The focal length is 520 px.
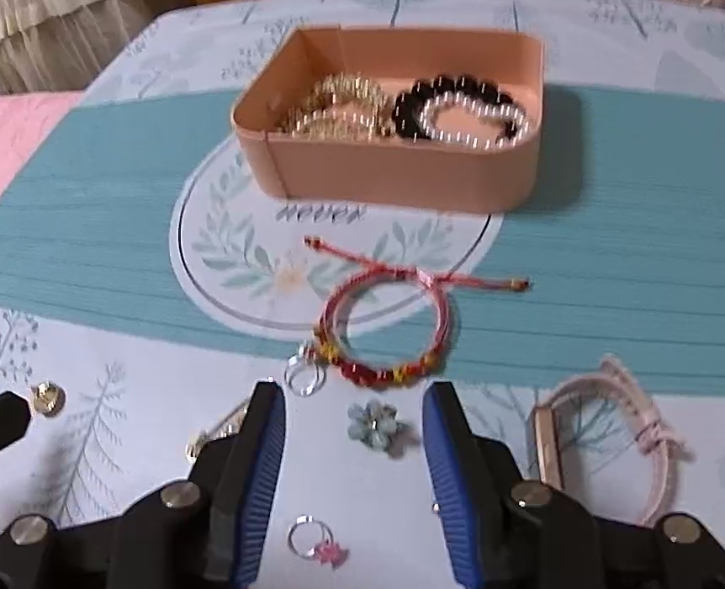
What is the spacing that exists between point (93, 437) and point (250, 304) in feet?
0.360

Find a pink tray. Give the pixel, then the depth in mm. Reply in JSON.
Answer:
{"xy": [402, 176], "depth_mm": 261}

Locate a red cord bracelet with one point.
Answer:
(389, 331)

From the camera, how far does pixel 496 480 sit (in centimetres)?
8.6

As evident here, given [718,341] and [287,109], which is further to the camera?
[287,109]

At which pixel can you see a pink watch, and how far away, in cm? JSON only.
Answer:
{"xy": [604, 441], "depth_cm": 19.0}

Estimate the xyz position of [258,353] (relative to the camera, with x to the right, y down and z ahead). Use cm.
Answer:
(-5.0, 2.9, 24.5)

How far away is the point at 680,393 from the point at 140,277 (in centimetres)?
29.4

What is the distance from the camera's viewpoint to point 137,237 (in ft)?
1.013

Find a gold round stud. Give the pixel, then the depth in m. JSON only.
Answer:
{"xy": [46, 396], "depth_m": 0.248}

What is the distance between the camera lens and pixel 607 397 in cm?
19.9

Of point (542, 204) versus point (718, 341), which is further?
point (542, 204)

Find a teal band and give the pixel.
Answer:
(688, 256)

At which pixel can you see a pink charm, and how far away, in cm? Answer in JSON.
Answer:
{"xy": [323, 551], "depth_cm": 18.6}

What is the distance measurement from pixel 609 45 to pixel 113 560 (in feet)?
1.457

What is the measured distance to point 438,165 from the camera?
0.810ft

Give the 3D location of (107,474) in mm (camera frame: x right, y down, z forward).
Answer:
(-123, 89, 218)

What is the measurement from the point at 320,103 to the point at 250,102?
2.43 inches

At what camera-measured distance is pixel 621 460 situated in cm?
18.4

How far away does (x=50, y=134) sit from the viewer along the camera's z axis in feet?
1.405

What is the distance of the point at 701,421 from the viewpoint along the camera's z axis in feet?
0.601

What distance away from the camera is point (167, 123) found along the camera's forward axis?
38.4cm

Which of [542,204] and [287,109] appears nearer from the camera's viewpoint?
[542,204]
